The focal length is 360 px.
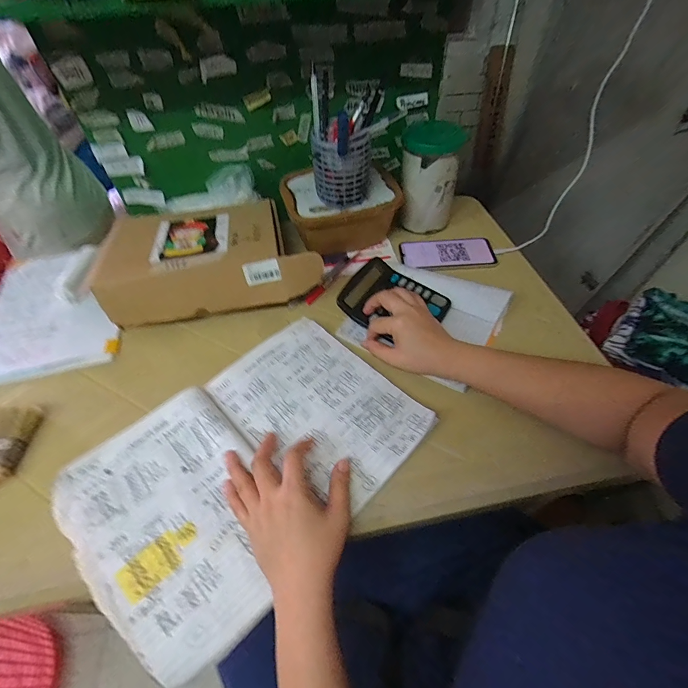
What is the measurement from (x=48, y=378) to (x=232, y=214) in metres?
0.362

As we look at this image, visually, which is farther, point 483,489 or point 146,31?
point 146,31

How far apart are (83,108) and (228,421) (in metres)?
0.548

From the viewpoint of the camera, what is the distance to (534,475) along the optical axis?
401 millimetres

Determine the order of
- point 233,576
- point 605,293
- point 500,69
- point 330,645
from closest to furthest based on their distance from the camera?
point 330,645 → point 233,576 → point 605,293 → point 500,69

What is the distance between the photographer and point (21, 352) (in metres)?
0.536

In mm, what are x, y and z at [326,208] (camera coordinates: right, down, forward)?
(-30, -223, 597)

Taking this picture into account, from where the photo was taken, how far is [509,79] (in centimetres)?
131.0

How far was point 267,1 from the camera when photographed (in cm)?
49.2

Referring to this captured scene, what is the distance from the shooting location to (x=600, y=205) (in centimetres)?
98.0

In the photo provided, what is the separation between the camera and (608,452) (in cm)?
38.9

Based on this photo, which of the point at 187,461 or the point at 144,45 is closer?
the point at 187,461

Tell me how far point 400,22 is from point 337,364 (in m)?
0.516

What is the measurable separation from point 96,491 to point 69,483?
3.1cm

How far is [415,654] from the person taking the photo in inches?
15.90

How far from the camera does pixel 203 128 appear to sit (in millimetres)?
613

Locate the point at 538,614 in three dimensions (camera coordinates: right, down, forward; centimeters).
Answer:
(13.9, 19.4, 25.9)

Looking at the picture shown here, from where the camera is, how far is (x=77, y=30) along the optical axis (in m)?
0.496

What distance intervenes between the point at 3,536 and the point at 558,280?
1.506 meters

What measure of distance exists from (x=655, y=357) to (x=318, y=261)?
60.4 centimetres

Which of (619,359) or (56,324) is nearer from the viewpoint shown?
(56,324)

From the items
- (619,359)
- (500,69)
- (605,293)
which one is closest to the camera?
(619,359)

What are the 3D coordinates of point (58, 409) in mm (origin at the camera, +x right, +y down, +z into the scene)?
(-369, 85, 469)
